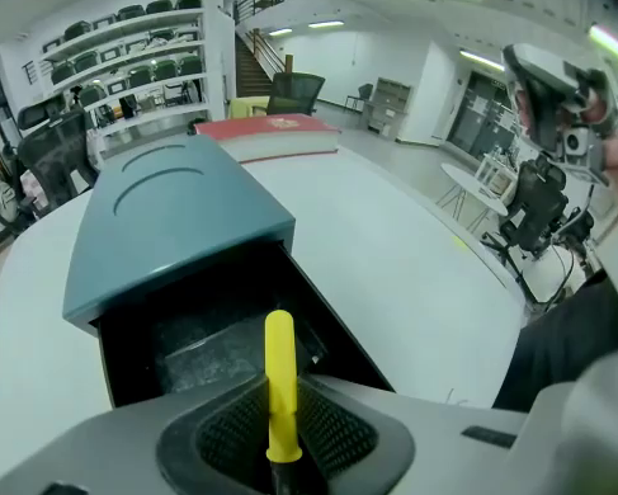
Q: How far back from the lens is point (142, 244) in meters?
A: 0.096
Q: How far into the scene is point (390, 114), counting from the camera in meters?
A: 3.841
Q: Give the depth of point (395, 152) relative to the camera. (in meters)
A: 3.411
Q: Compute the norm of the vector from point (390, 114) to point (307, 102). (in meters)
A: 3.184
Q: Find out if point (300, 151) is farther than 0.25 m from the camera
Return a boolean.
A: true
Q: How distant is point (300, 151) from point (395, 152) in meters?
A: 3.801
